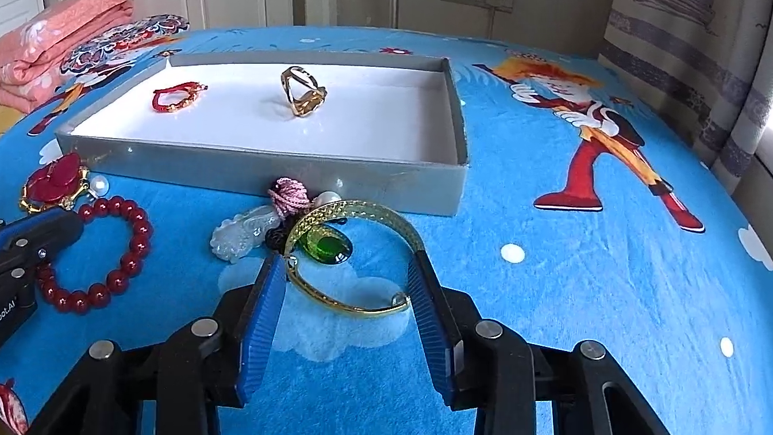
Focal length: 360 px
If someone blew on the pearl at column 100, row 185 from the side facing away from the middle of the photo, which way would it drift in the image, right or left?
right
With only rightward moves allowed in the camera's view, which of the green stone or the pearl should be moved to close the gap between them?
the pearl
